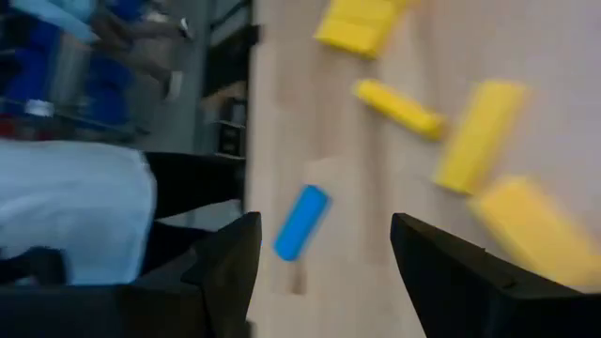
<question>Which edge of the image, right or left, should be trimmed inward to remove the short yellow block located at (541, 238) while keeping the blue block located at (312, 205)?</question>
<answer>Right</answer>
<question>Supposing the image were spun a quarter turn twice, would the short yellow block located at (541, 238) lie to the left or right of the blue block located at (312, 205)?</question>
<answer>Left</answer>
